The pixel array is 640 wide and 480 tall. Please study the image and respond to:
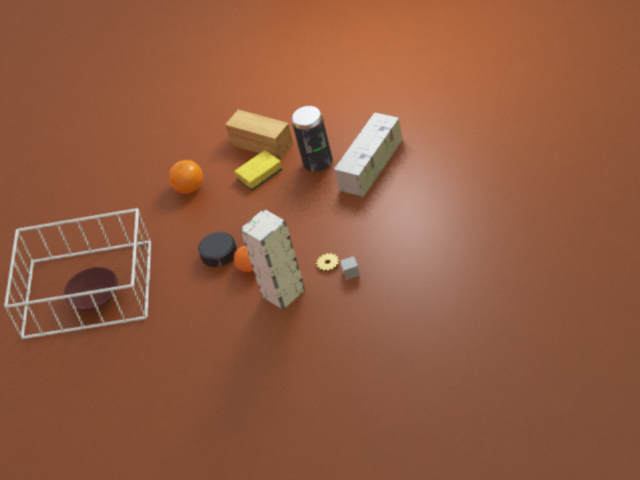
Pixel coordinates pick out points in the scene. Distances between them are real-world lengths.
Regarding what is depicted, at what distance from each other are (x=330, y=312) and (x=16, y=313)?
733mm

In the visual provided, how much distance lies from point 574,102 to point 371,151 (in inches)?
20.03

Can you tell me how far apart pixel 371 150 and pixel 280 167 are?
241mm

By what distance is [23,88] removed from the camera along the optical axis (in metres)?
3.742

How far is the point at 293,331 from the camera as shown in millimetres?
2954

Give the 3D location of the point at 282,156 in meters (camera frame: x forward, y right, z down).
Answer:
(3.346, -0.090, -0.202)

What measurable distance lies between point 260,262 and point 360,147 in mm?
449

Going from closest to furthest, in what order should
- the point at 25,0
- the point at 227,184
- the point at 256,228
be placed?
1. the point at 256,228
2. the point at 227,184
3. the point at 25,0

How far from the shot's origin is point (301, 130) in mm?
3198

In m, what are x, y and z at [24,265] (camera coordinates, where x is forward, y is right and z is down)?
(3.190, -0.680, 0.059)

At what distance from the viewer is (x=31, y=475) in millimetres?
2816

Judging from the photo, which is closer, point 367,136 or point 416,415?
point 416,415

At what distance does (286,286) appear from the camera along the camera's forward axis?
2977 mm

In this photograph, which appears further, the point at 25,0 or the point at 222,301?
the point at 25,0

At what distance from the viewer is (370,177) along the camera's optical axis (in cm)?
320.9

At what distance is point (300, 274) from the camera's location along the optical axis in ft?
9.830

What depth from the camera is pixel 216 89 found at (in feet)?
11.752
